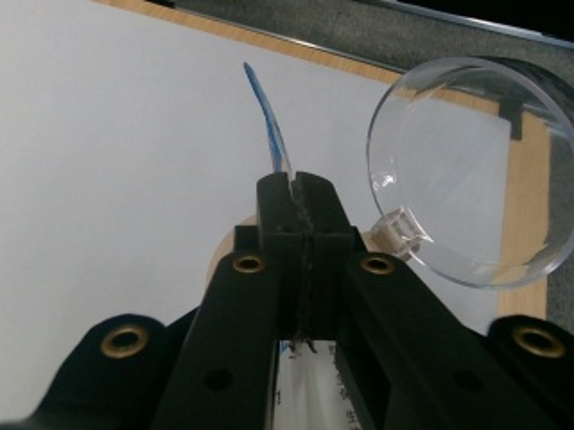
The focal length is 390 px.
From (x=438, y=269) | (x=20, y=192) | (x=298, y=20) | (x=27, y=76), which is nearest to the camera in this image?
(x=438, y=269)

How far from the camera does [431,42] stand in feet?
3.947

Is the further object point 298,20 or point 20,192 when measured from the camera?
point 298,20

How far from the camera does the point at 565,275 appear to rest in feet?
3.155

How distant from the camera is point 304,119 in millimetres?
326

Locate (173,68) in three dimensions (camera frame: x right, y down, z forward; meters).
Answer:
(-0.100, -0.128, 0.336)

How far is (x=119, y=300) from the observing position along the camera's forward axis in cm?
24.9

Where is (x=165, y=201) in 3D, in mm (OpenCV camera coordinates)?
(-89, -10, 282)

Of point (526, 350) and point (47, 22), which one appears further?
point (47, 22)

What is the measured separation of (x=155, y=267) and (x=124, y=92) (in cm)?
16.0

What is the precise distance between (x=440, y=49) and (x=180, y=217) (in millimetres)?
1175

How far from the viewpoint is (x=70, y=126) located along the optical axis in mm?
302

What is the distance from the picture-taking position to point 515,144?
1.110 feet

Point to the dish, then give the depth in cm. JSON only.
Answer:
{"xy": [483, 171], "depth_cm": 32.2}

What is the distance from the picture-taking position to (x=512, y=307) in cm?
27.6

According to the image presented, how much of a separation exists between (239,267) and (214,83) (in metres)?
0.288

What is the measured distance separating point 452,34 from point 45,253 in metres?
1.319

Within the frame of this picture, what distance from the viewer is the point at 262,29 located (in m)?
1.167
